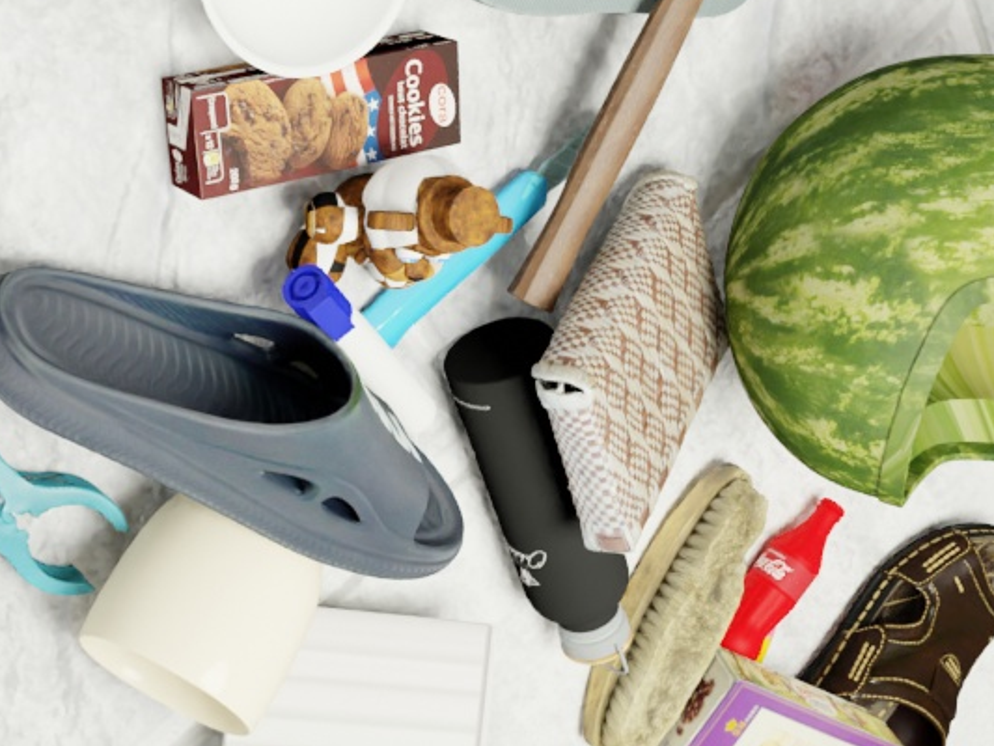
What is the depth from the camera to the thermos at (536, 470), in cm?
94.7
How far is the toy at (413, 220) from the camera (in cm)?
80.7
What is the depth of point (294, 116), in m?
0.788
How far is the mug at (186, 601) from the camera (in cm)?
82.9
